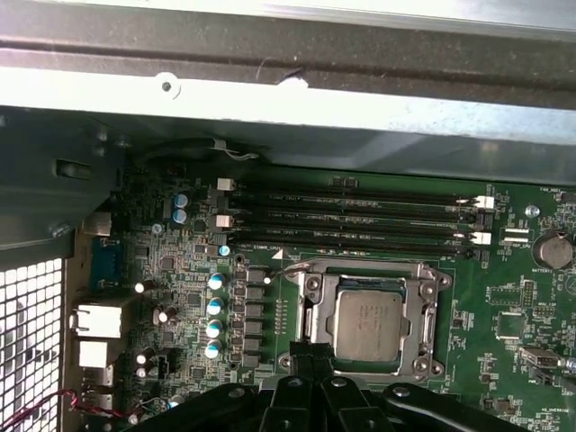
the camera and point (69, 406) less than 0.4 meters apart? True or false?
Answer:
True
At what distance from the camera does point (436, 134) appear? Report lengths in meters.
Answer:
0.067 meters
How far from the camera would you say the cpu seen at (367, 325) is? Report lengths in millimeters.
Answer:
210 millimeters
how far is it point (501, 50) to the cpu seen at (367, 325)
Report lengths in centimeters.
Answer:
17.4 centimeters
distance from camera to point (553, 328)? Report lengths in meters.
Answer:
0.222 meters
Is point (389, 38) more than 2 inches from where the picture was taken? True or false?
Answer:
True
